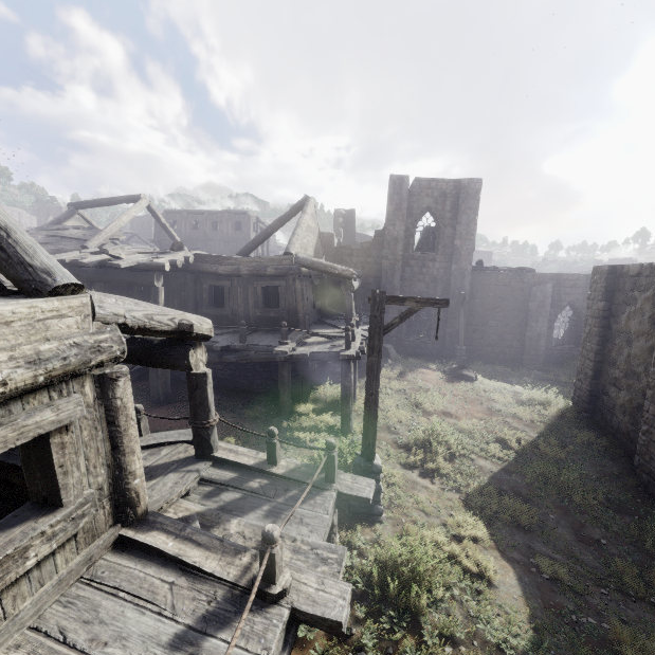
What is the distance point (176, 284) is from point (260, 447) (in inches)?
335

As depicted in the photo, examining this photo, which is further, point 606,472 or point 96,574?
point 606,472

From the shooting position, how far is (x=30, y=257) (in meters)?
3.33

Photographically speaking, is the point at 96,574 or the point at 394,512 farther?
the point at 394,512

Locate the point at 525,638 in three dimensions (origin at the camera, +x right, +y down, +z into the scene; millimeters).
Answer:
(2810, 4416, 4776)

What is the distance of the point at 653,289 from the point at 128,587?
46.6 feet

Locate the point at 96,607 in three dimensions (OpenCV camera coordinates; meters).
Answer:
(-2.36, 2.87, 3.47)

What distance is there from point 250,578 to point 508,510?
717cm

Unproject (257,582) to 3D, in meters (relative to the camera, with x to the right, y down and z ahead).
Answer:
(-0.69, 2.53, 3.36)

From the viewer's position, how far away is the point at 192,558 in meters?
4.07

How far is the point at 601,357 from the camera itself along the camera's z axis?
41.9ft

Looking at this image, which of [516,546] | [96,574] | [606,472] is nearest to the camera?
[96,574]

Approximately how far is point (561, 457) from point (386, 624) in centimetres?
868

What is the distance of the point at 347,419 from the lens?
1157cm

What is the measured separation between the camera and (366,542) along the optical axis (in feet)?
20.7

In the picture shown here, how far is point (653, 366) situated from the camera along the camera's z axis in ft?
31.1

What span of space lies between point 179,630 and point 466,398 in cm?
1377

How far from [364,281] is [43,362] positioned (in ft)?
71.7

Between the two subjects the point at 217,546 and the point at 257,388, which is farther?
the point at 257,388

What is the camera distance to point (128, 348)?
597cm

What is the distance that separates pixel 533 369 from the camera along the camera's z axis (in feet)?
74.2

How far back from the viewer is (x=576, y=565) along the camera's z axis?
6912mm

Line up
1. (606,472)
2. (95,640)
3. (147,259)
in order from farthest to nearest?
1. (147,259)
2. (606,472)
3. (95,640)
